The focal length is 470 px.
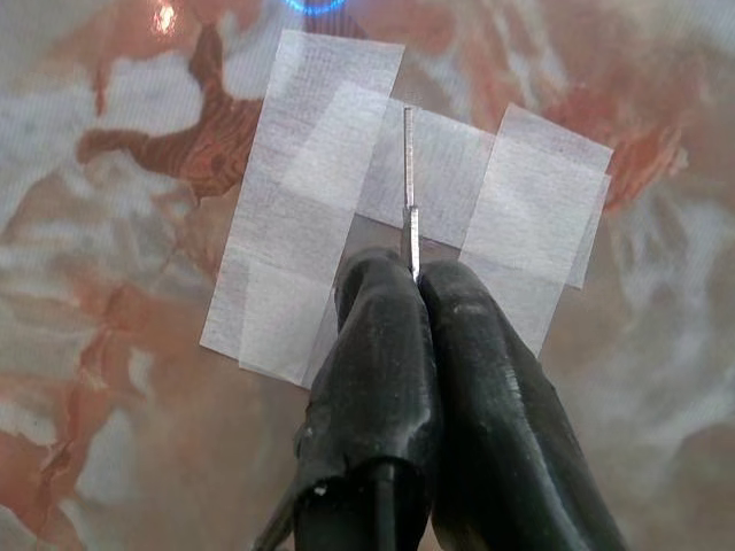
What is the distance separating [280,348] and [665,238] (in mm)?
124

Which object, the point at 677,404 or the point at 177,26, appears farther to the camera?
the point at 677,404

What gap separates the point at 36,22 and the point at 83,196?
0.048m

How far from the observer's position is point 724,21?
132 millimetres

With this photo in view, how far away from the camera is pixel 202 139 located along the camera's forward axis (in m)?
0.134

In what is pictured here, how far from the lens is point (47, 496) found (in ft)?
0.497

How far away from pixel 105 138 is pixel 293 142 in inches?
2.14

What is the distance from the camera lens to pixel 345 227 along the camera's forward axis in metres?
0.138

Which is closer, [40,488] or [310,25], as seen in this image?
[310,25]

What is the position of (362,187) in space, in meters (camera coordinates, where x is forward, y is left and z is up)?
(0.136, 0.000, 0.024)

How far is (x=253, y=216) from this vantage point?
13.7cm

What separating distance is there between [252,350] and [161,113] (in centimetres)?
7.5

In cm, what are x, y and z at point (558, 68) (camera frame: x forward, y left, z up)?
(13.2, -5.7, 5.8)

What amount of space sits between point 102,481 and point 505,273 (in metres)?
0.146

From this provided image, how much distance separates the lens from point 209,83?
0.431ft

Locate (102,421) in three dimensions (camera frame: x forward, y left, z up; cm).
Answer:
(14.7, 8.3, -4.9)

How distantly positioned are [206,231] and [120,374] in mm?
54

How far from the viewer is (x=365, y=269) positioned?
98 millimetres

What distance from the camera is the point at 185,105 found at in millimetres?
132

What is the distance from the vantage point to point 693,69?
134 mm
